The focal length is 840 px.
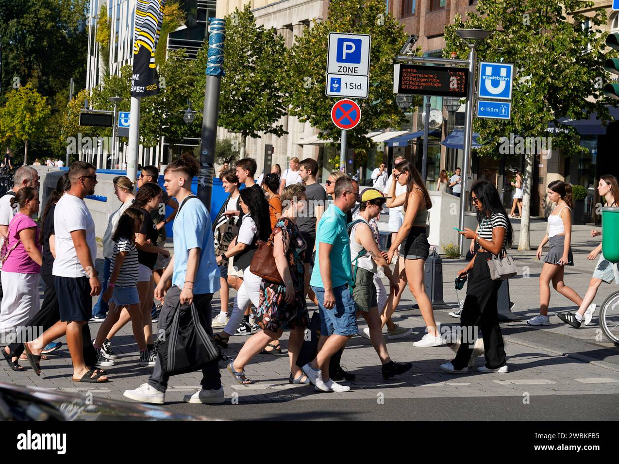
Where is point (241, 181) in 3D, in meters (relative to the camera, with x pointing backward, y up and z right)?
(-9.66, 0.58, -0.78)

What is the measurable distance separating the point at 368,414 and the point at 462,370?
2063mm

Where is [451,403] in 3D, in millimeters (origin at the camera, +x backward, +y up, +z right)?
(-6873, -1394, 1158)

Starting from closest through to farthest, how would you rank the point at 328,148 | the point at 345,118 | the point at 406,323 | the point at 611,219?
1. the point at 611,219
2. the point at 406,323
3. the point at 345,118
4. the point at 328,148

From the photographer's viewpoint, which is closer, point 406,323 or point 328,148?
point 406,323

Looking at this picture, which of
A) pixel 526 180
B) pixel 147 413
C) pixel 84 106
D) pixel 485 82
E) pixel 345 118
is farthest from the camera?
pixel 84 106

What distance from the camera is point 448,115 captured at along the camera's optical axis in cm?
3995

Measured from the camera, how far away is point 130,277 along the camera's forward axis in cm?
783

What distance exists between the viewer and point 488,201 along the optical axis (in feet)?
27.4

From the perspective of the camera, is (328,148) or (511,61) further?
(328,148)

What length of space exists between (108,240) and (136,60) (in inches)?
235

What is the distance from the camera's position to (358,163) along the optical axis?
3863cm

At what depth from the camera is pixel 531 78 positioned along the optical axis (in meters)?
20.9

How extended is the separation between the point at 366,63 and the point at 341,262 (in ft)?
27.3

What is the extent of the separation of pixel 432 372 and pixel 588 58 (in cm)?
1553

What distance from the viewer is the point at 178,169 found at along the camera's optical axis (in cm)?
658

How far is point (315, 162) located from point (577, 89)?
12.5m

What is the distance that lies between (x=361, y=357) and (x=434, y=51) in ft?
112

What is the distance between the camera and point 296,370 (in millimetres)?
7422

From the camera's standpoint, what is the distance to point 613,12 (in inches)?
1237

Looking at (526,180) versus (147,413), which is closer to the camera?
(147,413)

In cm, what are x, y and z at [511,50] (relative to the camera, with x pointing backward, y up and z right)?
(-2152, 464, 516)

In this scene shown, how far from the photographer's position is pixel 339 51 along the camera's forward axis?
575 inches
